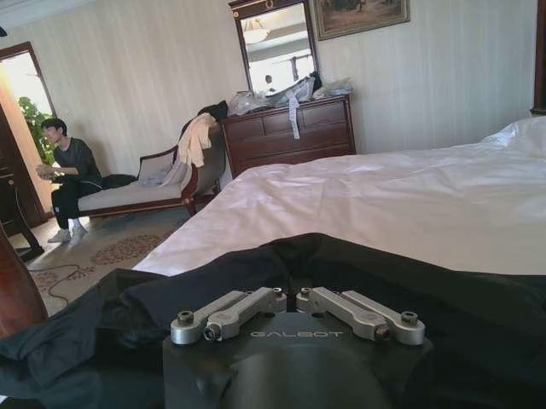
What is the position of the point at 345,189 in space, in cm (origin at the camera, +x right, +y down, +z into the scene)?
(23.5, -5.3, 102.5)

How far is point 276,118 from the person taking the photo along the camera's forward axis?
2962 millimetres

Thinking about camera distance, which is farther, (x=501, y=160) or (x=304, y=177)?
(x=304, y=177)

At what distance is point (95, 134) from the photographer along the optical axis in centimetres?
395.3

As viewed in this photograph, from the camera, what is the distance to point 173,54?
346.1 cm

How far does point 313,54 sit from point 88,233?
115.90 inches

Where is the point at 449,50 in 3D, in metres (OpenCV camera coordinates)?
(1.610, -1.401, 2.959)

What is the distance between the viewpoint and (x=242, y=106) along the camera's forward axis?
9.967 ft

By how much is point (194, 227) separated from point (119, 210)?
2699 mm

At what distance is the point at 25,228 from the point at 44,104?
1.93 m

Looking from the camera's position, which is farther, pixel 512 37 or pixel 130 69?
pixel 130 69

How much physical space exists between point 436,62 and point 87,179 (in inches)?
143.33

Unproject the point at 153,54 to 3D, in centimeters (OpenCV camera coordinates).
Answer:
(-121.7, -161.1, 350.7)

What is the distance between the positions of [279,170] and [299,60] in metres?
2.11

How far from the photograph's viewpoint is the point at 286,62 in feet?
10.55

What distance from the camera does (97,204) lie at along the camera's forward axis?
11.024ft

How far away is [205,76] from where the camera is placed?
3467 millimetres

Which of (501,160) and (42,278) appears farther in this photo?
(42,278)

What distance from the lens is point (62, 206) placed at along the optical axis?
3.32 m

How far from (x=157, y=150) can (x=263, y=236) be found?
11.213 ft

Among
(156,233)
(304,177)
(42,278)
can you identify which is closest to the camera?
(304,177)

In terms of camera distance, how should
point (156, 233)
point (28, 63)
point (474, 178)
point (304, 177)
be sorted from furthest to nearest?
point (28, 63)
point (156, 233)
point (304, 177)
point (474, 178)

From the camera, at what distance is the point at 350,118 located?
2.85 m
